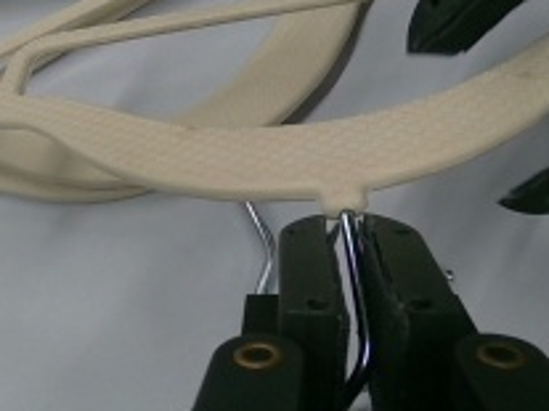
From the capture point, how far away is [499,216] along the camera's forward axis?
159mm

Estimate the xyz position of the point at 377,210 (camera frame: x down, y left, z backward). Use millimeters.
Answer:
(2, -30, -165)

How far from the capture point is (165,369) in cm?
15.8

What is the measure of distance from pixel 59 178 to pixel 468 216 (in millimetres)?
120

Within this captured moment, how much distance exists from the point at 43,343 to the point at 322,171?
11.3 centimetres

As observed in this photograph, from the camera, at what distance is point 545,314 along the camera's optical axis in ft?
0.488

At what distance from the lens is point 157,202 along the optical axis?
0.573 feet

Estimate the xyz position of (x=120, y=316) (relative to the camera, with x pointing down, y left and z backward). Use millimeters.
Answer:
(32, 44, -165)

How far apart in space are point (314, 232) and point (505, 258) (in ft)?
0.274

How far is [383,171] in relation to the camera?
93 millimetres

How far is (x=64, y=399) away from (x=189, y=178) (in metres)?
0.097

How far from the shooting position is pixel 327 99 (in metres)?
0.179

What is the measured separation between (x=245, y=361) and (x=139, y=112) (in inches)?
5.25

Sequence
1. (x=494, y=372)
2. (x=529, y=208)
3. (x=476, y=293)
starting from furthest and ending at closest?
(x=476, y=293) > (x=529, y=208) > (x=494, y=372)

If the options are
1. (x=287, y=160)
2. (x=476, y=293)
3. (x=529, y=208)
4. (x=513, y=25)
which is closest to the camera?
(x=287, y=160)

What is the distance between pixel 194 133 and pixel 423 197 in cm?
8.6

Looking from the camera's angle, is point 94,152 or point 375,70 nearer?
point 94,152

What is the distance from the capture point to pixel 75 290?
0.169 m

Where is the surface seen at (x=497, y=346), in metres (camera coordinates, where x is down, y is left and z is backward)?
(0.017, -0.027, -0.069)

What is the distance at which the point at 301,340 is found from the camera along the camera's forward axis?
74 millimetres

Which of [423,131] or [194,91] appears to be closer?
[423,131]

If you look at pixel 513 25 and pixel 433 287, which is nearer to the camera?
pixel 433 287

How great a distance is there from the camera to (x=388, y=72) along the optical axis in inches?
7.03
